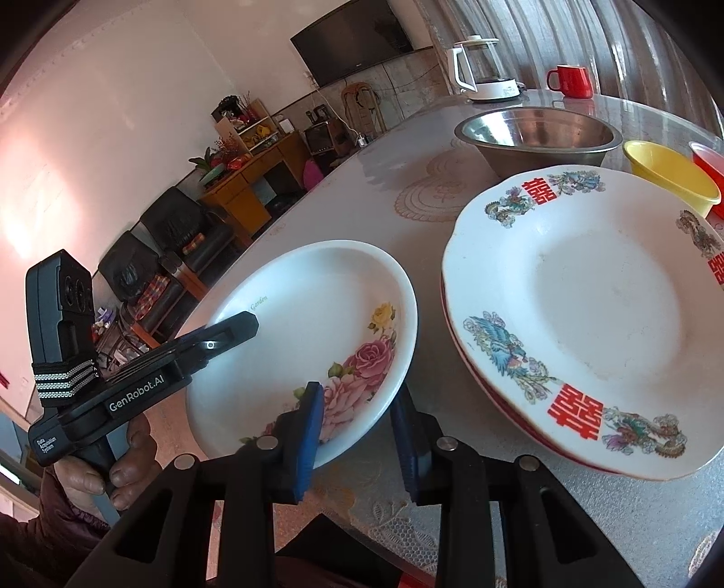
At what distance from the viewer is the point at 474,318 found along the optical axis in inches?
4.06

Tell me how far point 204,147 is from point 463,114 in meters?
2.907

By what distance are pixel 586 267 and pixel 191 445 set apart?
304 mm

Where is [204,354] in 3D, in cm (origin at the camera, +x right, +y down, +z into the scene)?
(-8.6, 2.2, 14.1)

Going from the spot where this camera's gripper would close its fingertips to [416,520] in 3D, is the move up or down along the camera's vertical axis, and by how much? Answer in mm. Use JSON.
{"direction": "down", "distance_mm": 52}

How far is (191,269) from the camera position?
2.088m

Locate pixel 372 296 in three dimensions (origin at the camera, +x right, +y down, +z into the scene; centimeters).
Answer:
(1.0, -1.1, 16.1)

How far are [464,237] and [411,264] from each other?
0.214 feet

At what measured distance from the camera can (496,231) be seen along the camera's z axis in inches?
5.39

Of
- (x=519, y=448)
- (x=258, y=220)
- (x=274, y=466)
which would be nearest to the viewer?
(x=274, y=466)

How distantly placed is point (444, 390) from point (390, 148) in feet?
1.411

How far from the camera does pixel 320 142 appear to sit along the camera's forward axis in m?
2.233

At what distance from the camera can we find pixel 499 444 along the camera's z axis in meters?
0.101

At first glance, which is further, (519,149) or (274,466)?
(519,149)

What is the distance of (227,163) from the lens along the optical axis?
7.592 feet

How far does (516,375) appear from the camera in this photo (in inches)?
3.20

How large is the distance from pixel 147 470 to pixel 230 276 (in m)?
0.271

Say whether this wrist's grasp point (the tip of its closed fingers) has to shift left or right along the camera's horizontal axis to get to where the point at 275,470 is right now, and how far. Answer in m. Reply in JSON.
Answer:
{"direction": "left", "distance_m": 0.024}

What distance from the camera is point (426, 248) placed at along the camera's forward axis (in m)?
0.203

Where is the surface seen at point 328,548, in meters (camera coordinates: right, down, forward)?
(-0.013, 0.110, 0.098)

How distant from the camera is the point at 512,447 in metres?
0.097

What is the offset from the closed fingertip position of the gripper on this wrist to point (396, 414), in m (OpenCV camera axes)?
(0.014, -0.001, -0.033)

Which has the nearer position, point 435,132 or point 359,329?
point 359,329

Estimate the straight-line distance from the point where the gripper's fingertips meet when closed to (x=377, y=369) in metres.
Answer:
0.015

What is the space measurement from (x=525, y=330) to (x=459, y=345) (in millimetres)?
51

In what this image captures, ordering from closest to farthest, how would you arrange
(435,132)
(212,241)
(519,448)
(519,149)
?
(519,448), (519,149), (435,132), (212,241)
